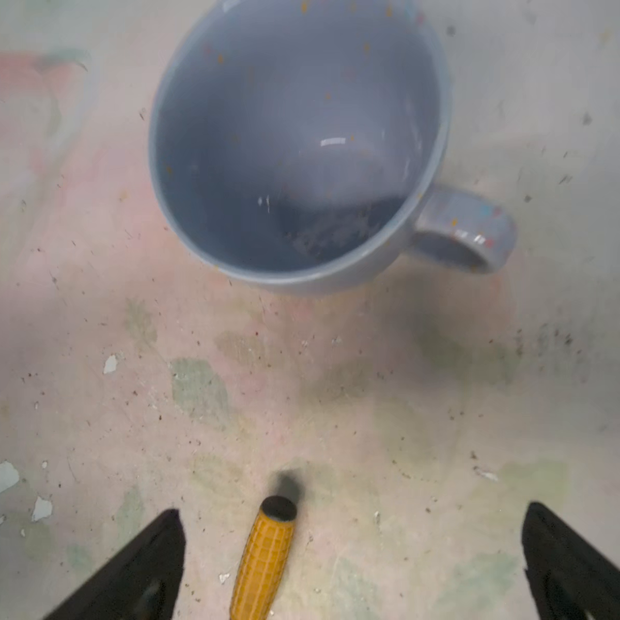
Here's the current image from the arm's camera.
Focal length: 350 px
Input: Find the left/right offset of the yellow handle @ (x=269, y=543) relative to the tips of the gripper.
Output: 0.036 meters to the left
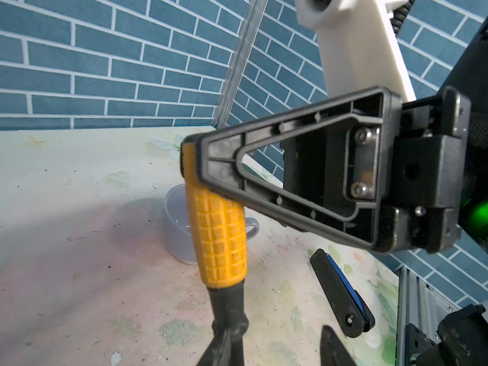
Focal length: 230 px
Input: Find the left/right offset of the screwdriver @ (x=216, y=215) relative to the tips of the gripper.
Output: 0.019 meters to the left
